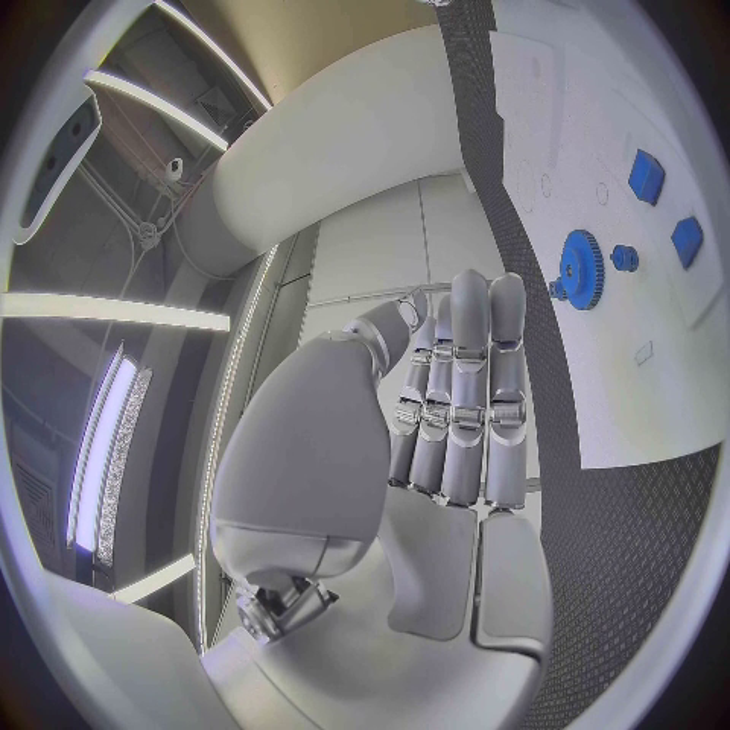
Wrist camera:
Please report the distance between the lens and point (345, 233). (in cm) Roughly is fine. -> 144 centimetres
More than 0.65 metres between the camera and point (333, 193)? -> yes
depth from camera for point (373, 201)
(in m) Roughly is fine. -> 1.41 metres
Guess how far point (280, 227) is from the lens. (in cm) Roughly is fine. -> 117 centimetres
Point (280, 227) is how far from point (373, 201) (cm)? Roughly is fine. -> 72 centimetres
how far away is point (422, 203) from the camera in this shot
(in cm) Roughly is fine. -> 123 centimetres
